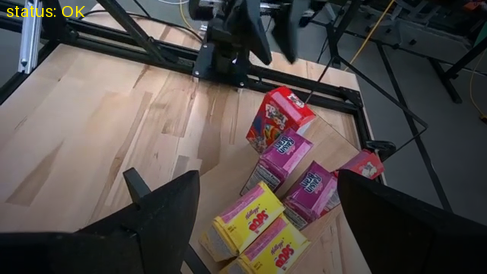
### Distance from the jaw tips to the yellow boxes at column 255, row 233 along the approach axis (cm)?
9.5

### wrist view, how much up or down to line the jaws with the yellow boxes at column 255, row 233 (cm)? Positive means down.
11.5

